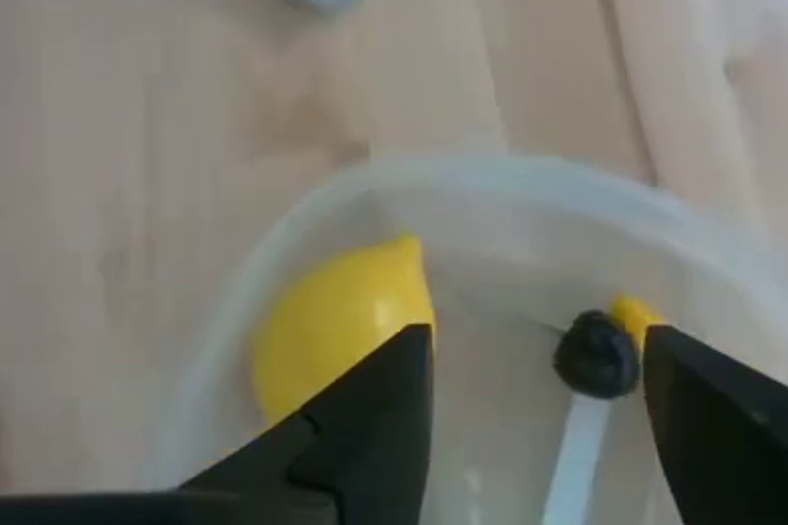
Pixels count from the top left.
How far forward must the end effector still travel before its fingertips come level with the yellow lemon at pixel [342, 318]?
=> 42 mm
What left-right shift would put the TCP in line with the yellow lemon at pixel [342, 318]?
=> Left: 45 mm
